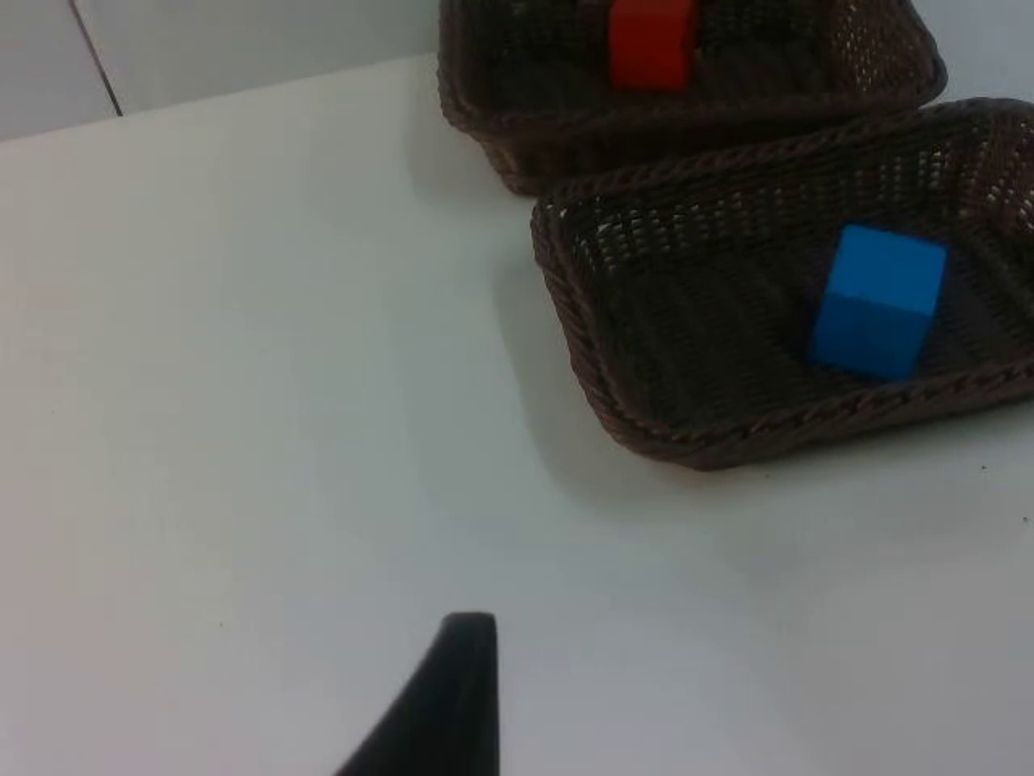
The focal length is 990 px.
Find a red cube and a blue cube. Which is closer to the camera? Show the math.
Red cube: at (650, 39), depth ~ 63.5 cm
Blue cube: at (876, 301), depth ~ 46.4 cm
Comparison: 46.4 < 63.5
Closer: blue cube
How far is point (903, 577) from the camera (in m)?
0.442
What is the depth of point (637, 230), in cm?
54.8
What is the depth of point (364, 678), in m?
0.426
